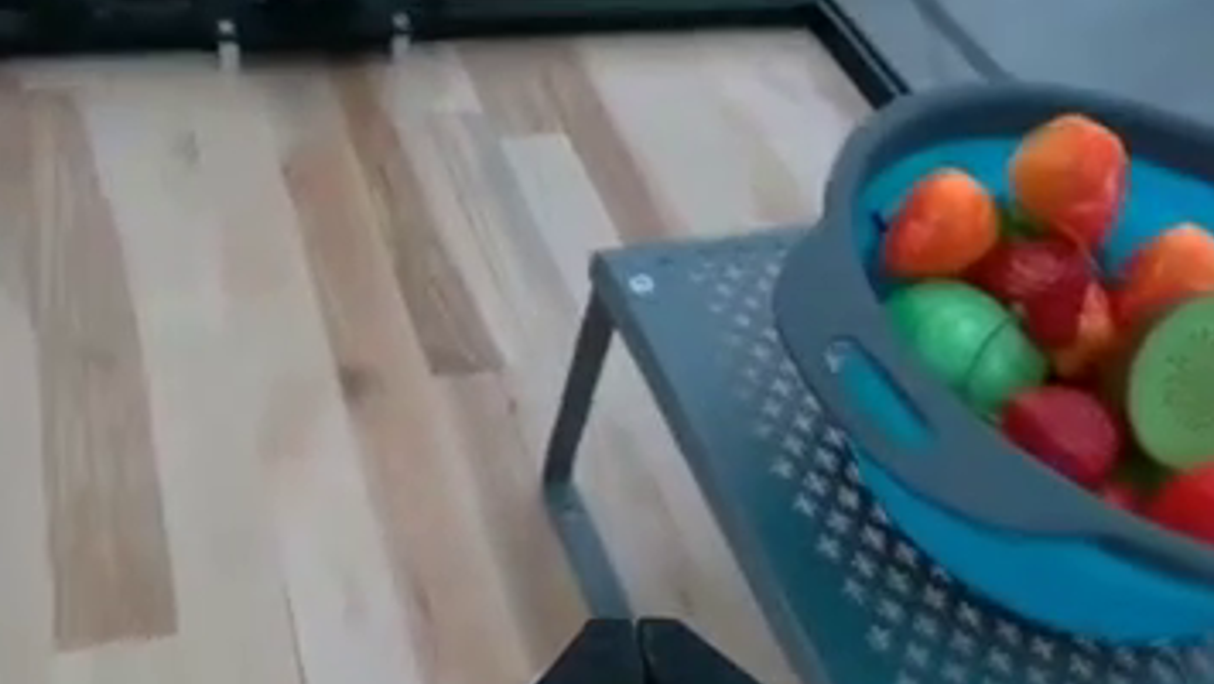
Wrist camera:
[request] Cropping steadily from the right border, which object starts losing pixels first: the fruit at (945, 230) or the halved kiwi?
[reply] the halved kiwi
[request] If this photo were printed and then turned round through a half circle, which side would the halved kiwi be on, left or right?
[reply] left
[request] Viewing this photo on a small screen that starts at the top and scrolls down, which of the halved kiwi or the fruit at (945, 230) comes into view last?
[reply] the halved kiwi
